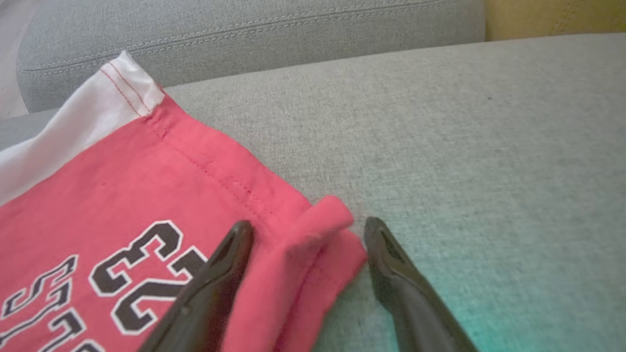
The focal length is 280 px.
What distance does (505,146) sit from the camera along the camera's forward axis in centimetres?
12.0

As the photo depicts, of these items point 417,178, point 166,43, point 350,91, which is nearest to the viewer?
point 417,178

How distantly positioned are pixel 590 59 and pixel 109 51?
1.275 ft

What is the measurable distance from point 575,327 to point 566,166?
0.208 feet

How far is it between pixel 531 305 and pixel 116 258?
140 mm

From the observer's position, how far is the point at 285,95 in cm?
15.5

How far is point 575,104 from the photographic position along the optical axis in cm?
13.4

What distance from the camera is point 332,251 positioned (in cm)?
9.0

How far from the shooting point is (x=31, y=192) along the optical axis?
0.118m

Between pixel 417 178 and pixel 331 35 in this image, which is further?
pixel 331 35

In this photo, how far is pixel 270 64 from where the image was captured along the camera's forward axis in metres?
0.310

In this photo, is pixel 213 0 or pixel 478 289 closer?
pixel 478 289

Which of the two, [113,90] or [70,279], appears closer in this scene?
[70,279]

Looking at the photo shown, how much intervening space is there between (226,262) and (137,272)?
0.038m

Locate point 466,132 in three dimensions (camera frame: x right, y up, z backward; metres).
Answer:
(0.067, 0.019, -0.126)

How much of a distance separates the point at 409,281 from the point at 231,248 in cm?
5.3

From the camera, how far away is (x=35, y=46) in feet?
0.973

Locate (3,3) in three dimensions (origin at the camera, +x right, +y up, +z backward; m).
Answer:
(-1.508, 0.852, -1.304)

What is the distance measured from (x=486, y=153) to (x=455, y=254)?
1.92 inches

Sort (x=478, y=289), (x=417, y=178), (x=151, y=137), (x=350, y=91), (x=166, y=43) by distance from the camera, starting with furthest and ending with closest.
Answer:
(x=166, y=43) > (x=350, y=91) > (x=151, y=137) > (x=417, y=178) > (x=478, y=289)

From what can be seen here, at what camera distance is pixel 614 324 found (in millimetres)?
77

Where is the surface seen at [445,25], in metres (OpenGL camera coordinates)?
(0.144, 0.164, -0.323)

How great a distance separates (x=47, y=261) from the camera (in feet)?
0.320
